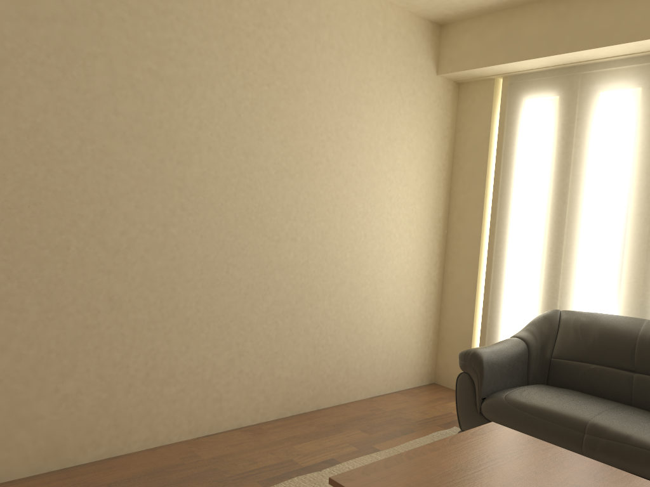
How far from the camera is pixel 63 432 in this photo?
9.56 ft

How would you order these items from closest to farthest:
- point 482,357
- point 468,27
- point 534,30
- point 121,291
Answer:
1. point 121,291
2. point 482,357
3. point 534,30
4. point 468,27

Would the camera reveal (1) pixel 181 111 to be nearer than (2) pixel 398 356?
Yes

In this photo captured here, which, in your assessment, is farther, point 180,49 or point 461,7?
point 461,7

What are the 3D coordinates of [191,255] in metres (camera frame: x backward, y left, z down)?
(-3.30, 0.78, 0.07)

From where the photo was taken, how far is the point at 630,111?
373cm

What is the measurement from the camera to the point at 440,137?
15.4 ft

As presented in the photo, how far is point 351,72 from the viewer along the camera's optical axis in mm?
3984

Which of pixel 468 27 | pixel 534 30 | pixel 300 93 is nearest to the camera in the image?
pixel 300 93

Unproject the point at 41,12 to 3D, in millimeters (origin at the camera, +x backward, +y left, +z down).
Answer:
(-2674, 1346, -1099)

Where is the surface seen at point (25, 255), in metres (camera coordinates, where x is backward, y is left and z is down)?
(-2.72, 1.45, 0.06)

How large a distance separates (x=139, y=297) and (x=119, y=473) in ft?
3.00

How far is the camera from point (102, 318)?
2.99 metres

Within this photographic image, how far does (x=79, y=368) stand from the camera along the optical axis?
116 inches

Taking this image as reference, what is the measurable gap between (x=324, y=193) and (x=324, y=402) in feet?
4.98

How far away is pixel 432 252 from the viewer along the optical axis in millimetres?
4761

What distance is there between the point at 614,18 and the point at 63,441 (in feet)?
13.3

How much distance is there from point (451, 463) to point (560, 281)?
2.30m

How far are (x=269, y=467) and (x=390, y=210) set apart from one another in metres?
2.12

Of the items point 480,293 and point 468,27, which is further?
point 480,293

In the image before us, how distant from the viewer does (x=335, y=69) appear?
12.7 ft

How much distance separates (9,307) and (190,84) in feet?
4.96

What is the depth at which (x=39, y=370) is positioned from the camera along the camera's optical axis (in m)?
2.81
